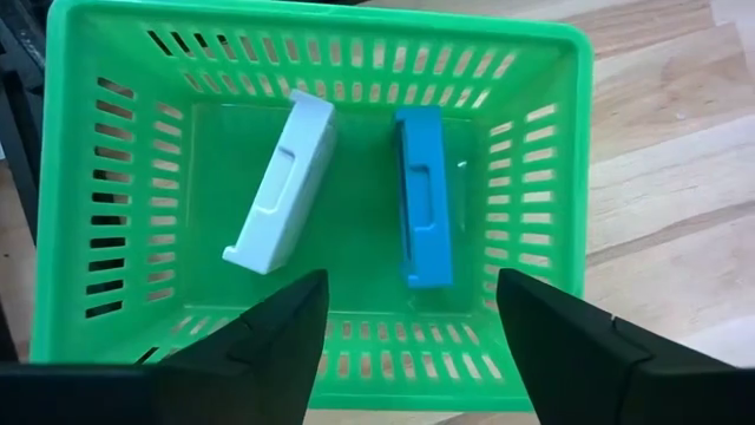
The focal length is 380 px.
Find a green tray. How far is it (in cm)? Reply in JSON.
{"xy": [174, 72], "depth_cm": 13.5}
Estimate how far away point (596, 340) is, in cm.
6.5
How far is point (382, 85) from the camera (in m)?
0.140
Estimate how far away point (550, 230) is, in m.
0.120
